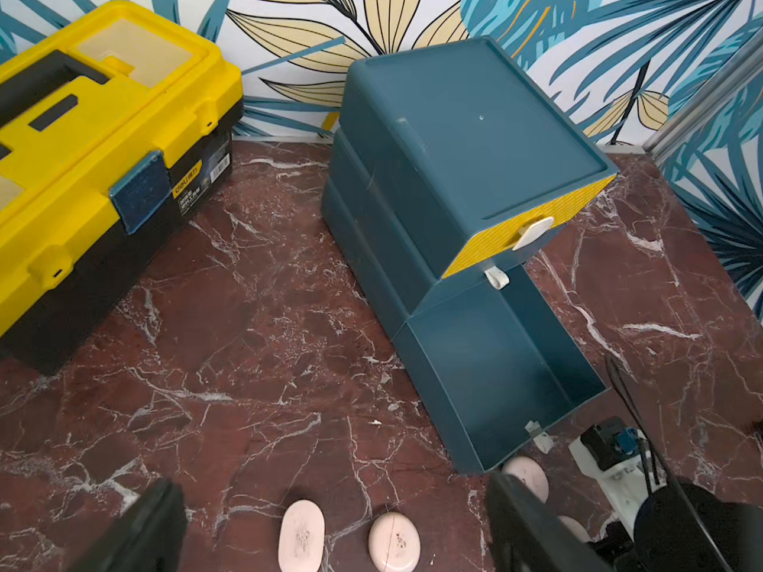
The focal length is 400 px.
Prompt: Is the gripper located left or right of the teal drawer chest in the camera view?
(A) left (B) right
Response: (A) left

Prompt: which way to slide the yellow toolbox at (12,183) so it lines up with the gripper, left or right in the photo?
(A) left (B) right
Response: (B) right

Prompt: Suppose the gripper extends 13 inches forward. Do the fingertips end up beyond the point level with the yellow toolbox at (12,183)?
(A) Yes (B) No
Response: (A) Yes

